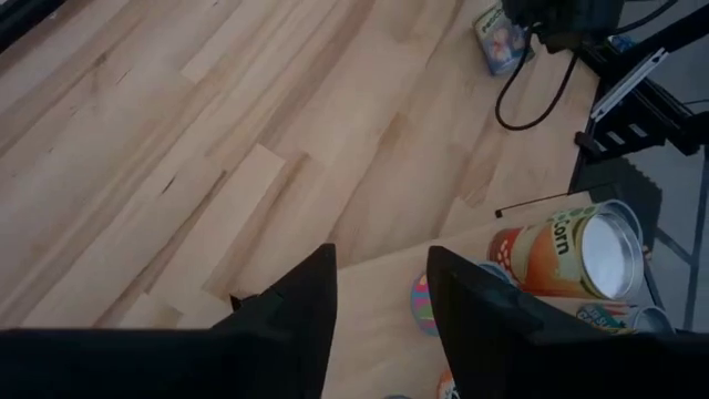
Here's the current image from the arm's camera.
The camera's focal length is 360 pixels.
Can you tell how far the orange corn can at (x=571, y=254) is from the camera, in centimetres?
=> It's roughly 27.4 centimetres from the lens.
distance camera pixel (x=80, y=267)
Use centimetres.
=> Around 35.0 centimetres.
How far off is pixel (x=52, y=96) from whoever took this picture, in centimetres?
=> Looks like 37.0 centimetres.
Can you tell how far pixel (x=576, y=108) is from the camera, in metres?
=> 0.694 metres from the camera.
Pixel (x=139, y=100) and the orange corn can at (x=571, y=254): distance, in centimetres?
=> approx 45.7 centimetres
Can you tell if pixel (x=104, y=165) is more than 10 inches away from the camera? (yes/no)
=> yes
